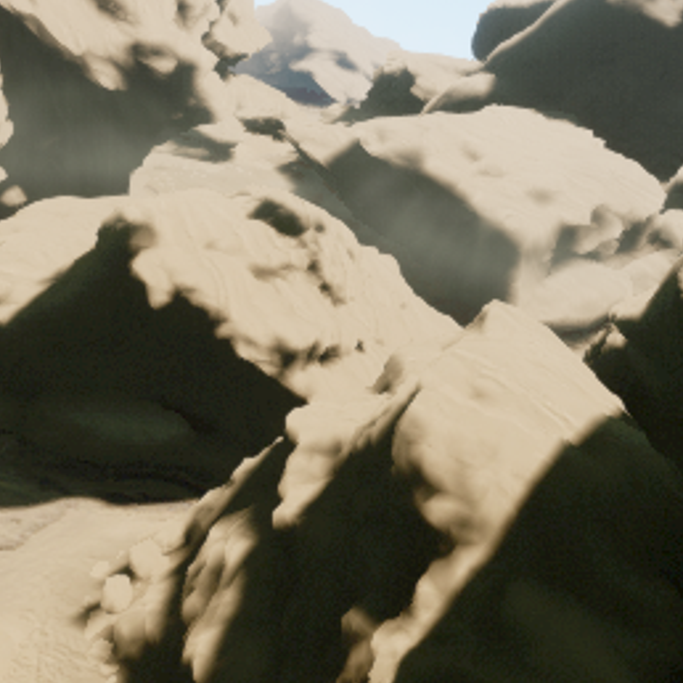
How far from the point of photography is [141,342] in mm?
42208

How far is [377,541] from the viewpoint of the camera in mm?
25104

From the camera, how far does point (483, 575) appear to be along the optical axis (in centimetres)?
2268

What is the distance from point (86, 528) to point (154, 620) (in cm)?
820

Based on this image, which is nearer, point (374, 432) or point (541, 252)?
point (374, 432)

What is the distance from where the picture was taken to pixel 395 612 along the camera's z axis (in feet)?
77.4

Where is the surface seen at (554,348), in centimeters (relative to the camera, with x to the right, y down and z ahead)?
(845, 15, 3240)

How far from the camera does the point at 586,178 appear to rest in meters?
74.1

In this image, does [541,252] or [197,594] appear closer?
[197,594]

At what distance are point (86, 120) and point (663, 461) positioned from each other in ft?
199

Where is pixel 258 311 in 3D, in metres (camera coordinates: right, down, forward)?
(-3.62, -1.67, 40.98)

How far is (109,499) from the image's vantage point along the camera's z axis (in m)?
38.2

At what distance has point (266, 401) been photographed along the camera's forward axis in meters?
41.7

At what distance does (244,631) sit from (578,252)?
52.7 meters

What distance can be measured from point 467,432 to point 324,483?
595 cm

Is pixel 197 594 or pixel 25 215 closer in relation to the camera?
pixel 197 594

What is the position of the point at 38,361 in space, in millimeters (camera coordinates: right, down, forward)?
(-13480, 574, 41738)

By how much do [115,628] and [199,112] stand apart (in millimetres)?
55888

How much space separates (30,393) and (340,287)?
1539 centimetres

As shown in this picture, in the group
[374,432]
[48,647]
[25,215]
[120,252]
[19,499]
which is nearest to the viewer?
[374,432]

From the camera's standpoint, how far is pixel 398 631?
22612 mm

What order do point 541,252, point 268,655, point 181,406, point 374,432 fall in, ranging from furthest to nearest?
point 541,252 → point 181,406 → point 374,432 → point 268,655

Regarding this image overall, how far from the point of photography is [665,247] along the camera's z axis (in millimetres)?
74226
